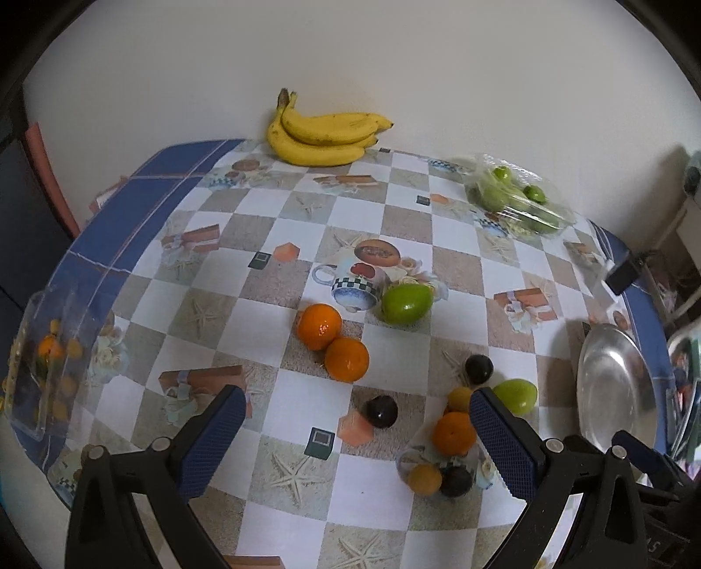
Q: Give the 3D distance separating pixel (x=245, y=267) and pixel (x=497, y=404).
Options: 11 inches | 17 inches
A: 11 inches
Q: Let me know the depth of pixel (x=131, y=362).
Options: 22 inches | 13 inches | 8 inches
A: 8 inches
Q: Let me know the depth of pixel (x=245, y=267).
Options: 2 inches | 11 inches | 5 inches | 23 inches
A: 11 inches
